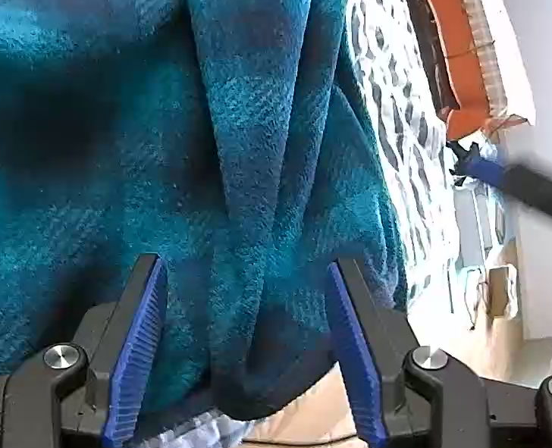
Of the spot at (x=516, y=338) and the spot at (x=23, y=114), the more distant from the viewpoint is the spot at (x=516, y=338).
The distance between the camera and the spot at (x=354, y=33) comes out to thirty-three centimetres.
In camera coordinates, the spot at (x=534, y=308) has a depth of two hundred seventy-nine centimetres.
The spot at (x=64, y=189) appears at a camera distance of twelve centimetres.
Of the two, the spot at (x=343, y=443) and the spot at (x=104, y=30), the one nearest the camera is the spot at (x=104, y=30).
